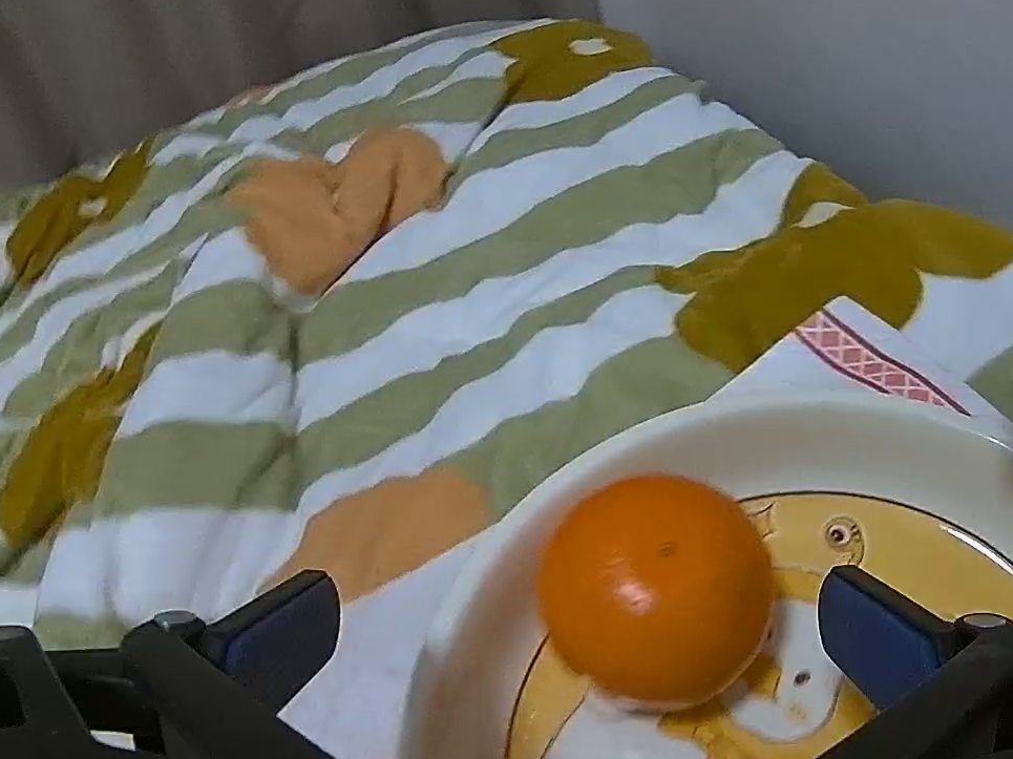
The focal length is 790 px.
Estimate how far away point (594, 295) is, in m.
0.558
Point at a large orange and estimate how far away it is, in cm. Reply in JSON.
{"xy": [657, 589], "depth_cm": 17.4}
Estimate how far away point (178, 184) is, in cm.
81.2
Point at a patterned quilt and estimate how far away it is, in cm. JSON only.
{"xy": [313, 329], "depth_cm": 63.4}
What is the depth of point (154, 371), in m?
0.539
